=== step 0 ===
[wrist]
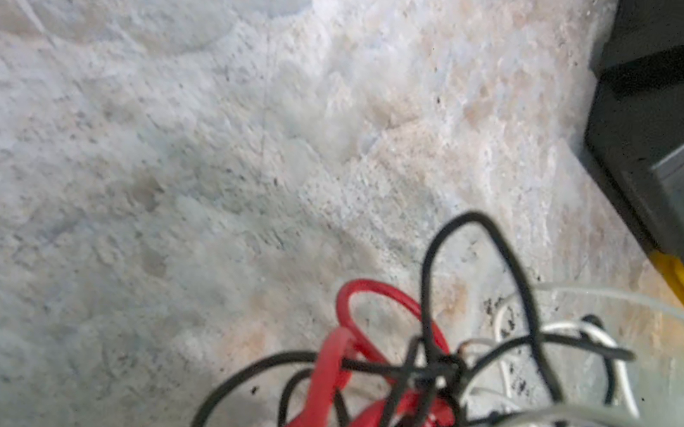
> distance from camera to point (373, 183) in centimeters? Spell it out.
Fourteen centimetres.
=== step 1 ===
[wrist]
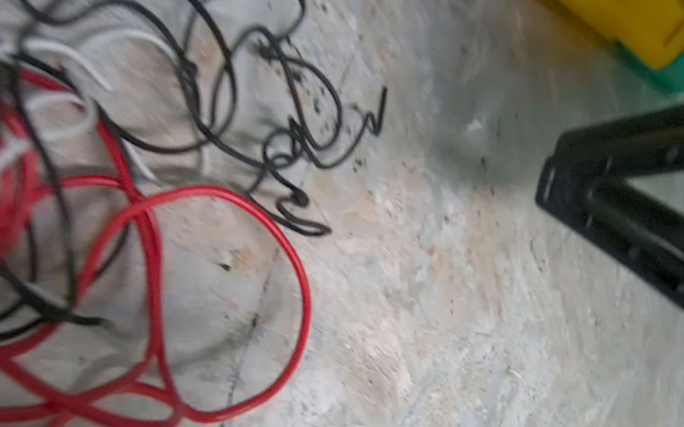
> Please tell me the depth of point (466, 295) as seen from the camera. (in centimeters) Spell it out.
Twenty-two centimetres.
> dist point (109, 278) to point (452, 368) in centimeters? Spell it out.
Fifteen centimetres.
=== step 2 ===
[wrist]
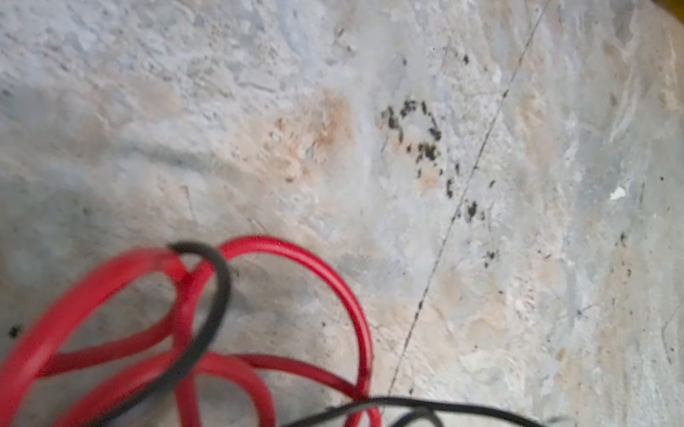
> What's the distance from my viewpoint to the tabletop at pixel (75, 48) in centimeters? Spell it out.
Nine centimetres.
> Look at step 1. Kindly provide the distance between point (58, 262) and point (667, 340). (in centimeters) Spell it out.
Forty-one centimetres.
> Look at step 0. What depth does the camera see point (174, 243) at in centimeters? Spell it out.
Ten centimetres.
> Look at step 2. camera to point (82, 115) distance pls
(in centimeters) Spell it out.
Nine centimetres.
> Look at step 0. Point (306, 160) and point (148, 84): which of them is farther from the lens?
Point (306, 160).
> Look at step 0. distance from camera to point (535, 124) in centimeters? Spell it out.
Twenty centimetres.
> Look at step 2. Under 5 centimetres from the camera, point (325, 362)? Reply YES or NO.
NO.
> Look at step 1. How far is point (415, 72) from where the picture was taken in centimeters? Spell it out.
Twenty-two centimetres.
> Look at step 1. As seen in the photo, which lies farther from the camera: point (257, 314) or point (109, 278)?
Point (257, 314).
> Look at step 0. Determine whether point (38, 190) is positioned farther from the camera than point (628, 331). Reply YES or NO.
NO.
